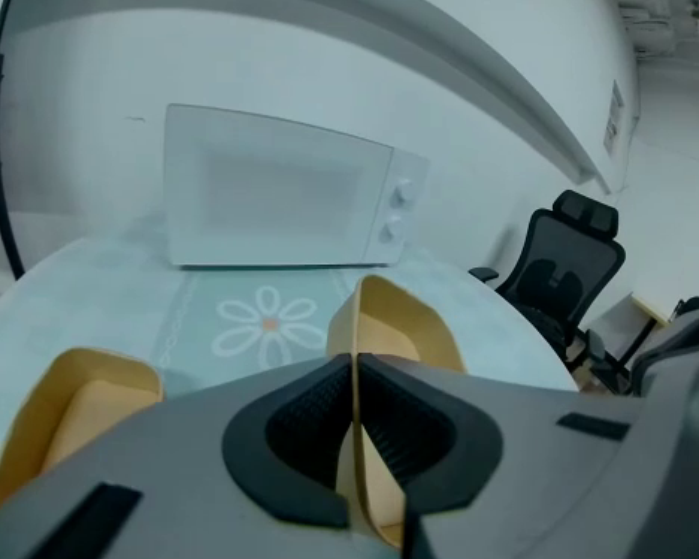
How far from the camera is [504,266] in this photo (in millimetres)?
1373

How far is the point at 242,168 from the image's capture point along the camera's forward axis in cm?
27.4

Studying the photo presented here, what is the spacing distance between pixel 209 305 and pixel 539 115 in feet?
5.08

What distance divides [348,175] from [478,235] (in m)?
1.04

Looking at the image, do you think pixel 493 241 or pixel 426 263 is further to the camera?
pixel 493 241

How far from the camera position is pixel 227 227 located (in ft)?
1.04

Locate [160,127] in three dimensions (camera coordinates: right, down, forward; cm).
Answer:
(-55.2, -41.4, 44.1)

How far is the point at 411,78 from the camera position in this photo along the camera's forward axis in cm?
57.5

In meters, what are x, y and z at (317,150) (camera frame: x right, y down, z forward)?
(-0.049, -0.192, 0.300)

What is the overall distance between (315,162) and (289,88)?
438 mm

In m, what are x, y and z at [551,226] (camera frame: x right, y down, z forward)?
(1.067, -0.240, 0.926)

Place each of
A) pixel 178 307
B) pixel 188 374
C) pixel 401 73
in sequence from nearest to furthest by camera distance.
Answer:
pixel 188 374 → pixel 178 307 → pixel 401 73

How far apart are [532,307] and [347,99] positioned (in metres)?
1.29

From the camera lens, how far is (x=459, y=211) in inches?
38.16

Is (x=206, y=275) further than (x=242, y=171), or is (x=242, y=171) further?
(x=206, y=275)

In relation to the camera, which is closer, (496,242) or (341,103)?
(341,103)

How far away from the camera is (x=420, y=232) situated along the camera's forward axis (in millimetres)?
958

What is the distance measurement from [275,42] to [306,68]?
0.397 ft

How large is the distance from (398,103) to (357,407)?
2.783ft

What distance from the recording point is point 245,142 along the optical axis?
0.26 meters

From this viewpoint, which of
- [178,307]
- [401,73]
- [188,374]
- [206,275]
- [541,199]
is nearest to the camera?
[188,374]

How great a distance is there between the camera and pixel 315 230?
384mm

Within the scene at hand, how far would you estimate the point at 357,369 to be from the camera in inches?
4.44
